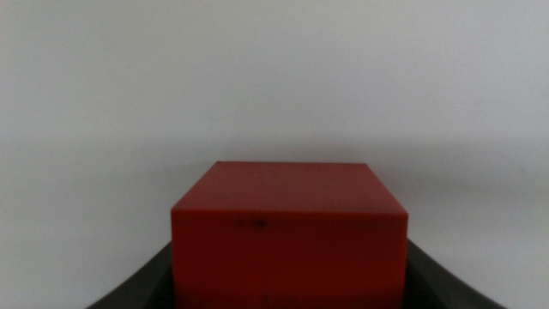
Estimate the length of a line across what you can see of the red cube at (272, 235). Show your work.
Actual span ≈ 5.4 cm
Edges: (172, 235), (406, 235)
Apparent span = 406 − 172 = 234 px
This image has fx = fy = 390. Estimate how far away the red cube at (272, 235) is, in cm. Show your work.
Depth = focal length × actual span ÷ apparent span = 390 × 5.4 ÷ 234 = 9.0 cm
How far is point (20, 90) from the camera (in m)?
0.130
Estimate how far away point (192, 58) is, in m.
0.127
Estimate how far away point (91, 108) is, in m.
0.130
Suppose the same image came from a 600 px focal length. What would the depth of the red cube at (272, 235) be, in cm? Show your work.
Depth = focal length × actual span ÷ apparent span = 600 × 5.4 ÷ 234 = 13.8 cm
